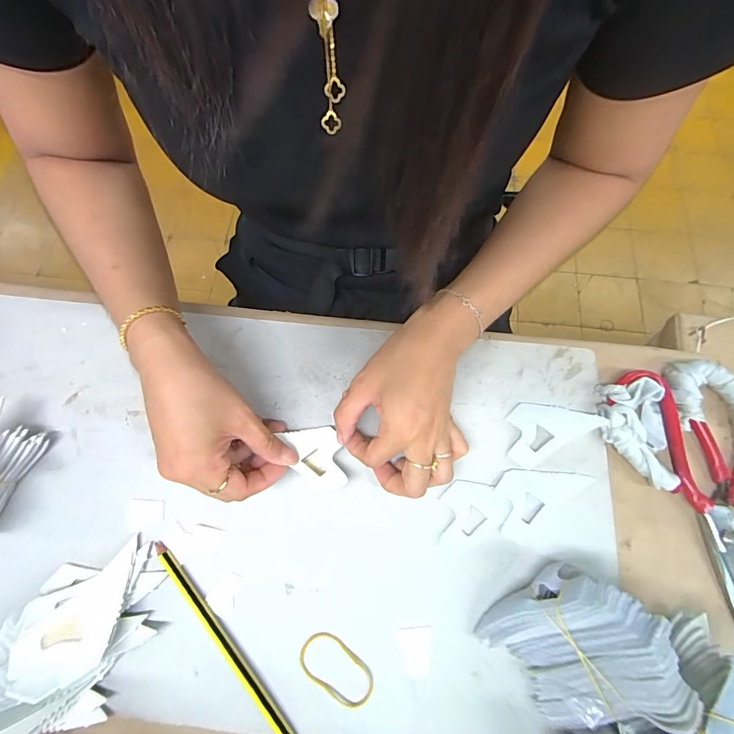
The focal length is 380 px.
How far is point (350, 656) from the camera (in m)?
0.257
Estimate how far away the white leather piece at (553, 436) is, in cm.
31.5
